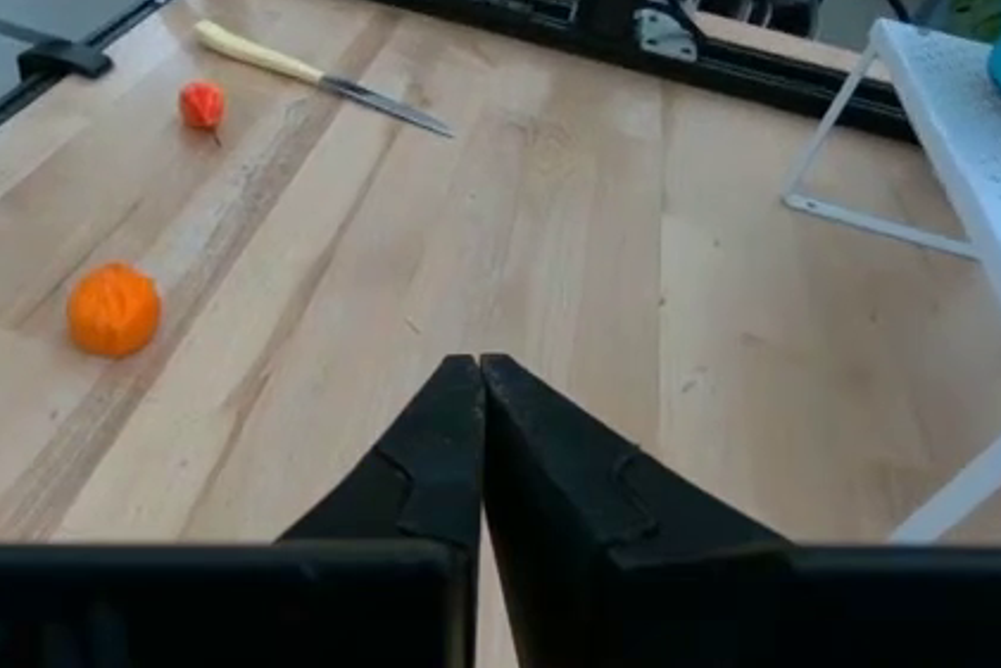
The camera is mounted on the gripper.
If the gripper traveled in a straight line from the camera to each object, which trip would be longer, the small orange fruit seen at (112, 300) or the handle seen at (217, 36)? the handle
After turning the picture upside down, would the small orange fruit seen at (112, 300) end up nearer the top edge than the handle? yes
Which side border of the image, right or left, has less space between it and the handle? left
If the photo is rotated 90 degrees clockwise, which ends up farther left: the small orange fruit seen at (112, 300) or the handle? the small orange fruit
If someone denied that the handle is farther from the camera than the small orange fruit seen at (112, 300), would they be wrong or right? wrong
